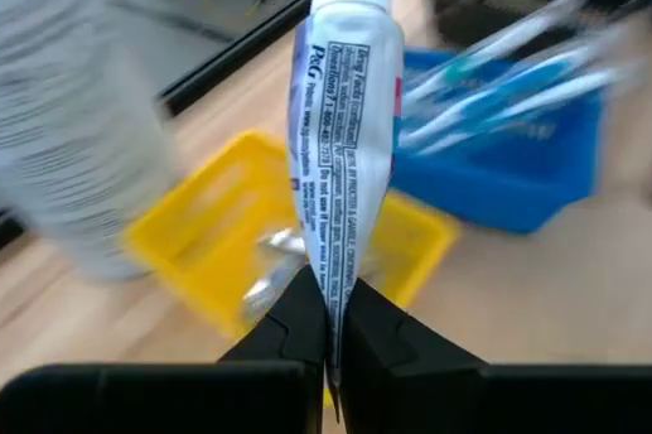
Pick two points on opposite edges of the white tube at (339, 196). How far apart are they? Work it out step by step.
Real size: about 1.9 cm
Endpoints: (295, 192), (382, 201)
Size in the image = sqrt((382 - 295)^2 + (201 - 192)^2) = 87 px
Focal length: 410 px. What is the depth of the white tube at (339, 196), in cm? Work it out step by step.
Depth = focal length * real size / size in the image = 410 * 1.9 / 87 = 9.0 cm
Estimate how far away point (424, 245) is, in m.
0.23
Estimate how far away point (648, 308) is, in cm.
22.6
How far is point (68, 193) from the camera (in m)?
0.22
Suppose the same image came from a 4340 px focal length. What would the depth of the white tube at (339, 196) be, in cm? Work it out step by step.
Depth = focal length * real size / size in the image = 4340 * 1.9 / 87 = 94.8 cm
